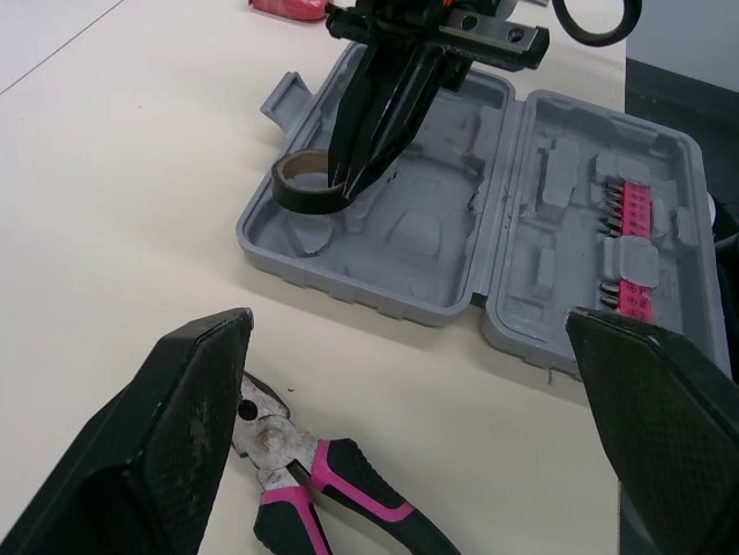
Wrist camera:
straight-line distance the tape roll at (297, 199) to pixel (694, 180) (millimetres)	244
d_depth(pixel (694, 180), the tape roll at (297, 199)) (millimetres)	73
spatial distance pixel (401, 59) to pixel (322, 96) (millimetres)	99
